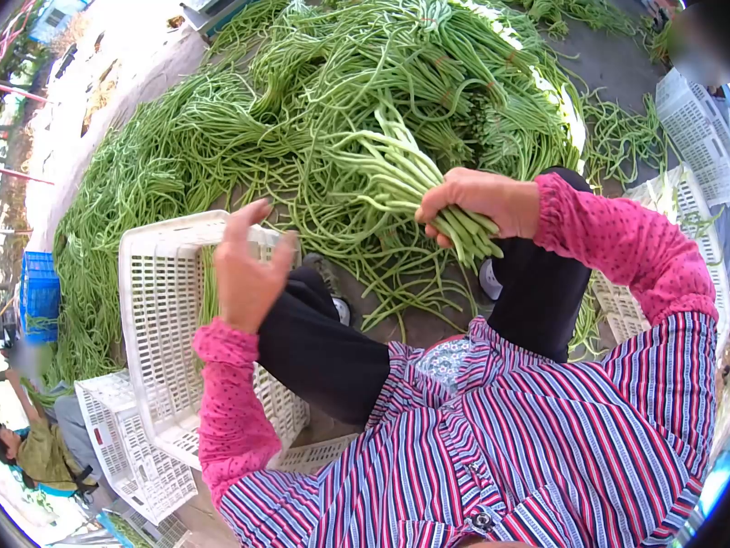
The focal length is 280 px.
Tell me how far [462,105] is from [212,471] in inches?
28.99

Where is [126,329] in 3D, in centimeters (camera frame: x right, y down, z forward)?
(-60.5, 14.3, 51.3)

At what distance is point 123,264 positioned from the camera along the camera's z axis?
0.510 m

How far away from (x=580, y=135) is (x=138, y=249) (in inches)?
49.42

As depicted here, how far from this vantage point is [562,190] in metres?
0.191

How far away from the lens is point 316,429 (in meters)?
0.760

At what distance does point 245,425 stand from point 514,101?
0.804 metres

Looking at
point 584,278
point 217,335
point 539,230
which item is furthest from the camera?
point 584,278

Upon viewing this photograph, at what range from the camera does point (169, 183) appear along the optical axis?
0.708 metres

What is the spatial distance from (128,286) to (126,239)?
12.0 cm

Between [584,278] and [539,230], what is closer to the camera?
[539,230]

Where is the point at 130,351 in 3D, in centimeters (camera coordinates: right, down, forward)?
(-60.4, 20.3, 51.8)

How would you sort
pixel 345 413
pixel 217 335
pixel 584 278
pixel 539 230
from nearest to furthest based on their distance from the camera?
pixel 539 230 < pixel 217 335 < pixel 584 278 < pixel 345 413

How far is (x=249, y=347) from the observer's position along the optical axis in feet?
0.862

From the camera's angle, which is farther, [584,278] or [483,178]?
[584,278]

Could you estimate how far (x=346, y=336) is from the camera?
403 millimetres

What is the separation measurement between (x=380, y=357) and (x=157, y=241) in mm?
658

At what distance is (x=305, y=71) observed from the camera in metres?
0.674

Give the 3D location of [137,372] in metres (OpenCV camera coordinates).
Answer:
(-0.593, 0.259, 0.522)

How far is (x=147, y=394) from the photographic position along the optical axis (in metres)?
0.545

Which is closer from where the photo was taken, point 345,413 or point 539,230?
point 539,230

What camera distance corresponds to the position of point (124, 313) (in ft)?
1.672

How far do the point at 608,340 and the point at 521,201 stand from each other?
3.028ft
